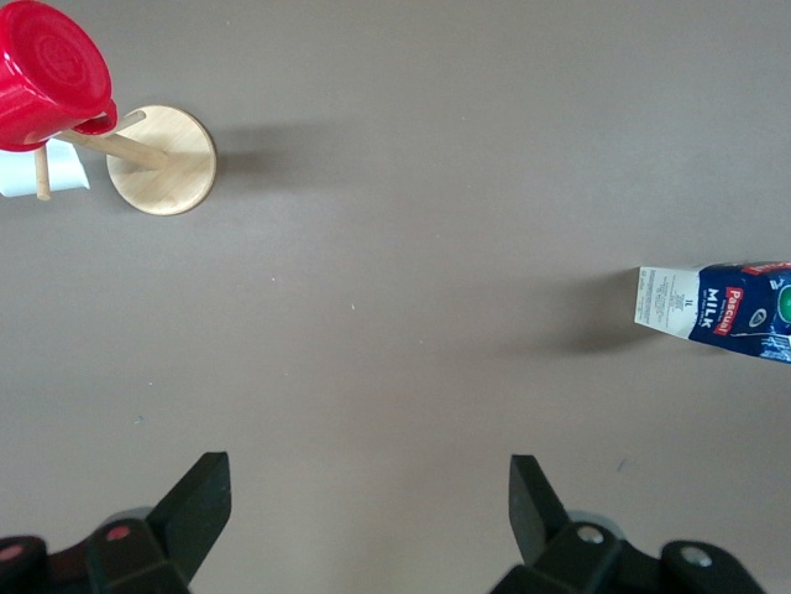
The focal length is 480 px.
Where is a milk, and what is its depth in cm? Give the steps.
Pixel: (714, 311)
Edge pixels: (713, 265), (713, 345)
Apparent span = 345 - 265 = 80 px
True span ≈ 7.9 cm
Depth = focal length * true span / apparent span = 480 * 7.9 / 80 = 47.4 cm
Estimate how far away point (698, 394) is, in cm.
60.9
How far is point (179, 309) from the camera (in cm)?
59.1
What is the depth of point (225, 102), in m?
0.559
